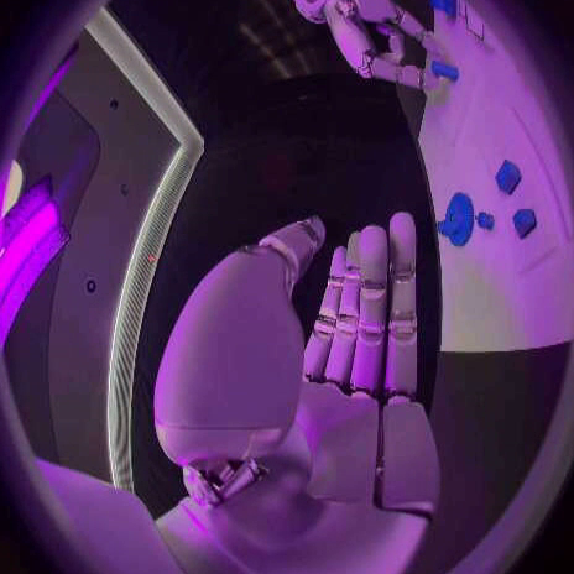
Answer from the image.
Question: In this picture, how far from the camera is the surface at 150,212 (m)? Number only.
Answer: 1.06

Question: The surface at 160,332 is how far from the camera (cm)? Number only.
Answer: 98

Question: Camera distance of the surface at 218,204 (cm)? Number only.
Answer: 100

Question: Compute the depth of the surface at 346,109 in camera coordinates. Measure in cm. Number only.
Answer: 76

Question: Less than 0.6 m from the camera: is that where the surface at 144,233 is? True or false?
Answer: false

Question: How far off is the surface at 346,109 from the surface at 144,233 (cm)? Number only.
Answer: 165

